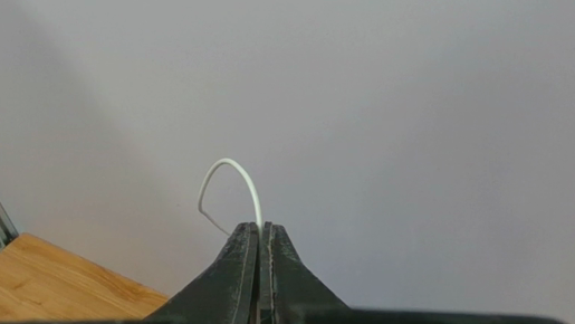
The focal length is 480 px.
**How far apart are the spot at pixel (251, 145) and the spot at pixel (157, 7) in real space, point to point (centimeters)? No need to be exact. Number only.**
13

**Who's closer to the camera, the spot at pixel (449, 200) or the spot at pixel (374, 6)?**
spot at pixel (374, 6)

**The spot at pixel (504, 282) — depth (centimeters)? No need to be exact. Number only.**
37

**Camera-to-spot at pixel (284, 102) range (centimeters)? No need to be exact. Number only.**
37

**Guess how far the spot at pixel (157, 7) is from the lens. In centimeters, please. No need to be exact. Number only.**
38

